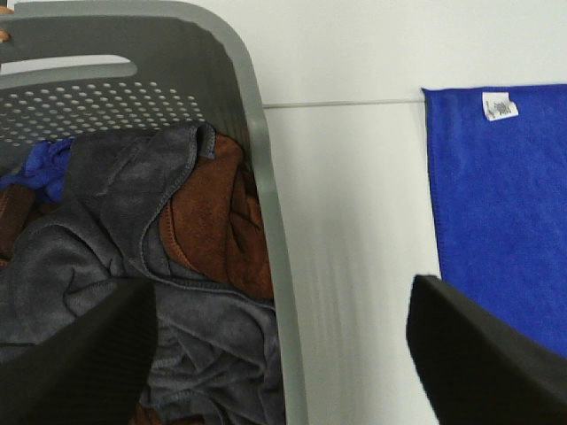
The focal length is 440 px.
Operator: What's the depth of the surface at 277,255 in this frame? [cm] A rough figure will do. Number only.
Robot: 24
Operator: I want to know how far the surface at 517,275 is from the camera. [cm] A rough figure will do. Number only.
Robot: 39
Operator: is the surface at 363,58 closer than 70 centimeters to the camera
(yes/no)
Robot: Yes.
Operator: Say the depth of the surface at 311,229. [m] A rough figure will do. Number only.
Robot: 0.40
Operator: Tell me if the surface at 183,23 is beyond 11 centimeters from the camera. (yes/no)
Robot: Yes.
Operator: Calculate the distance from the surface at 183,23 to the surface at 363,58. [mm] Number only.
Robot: 254
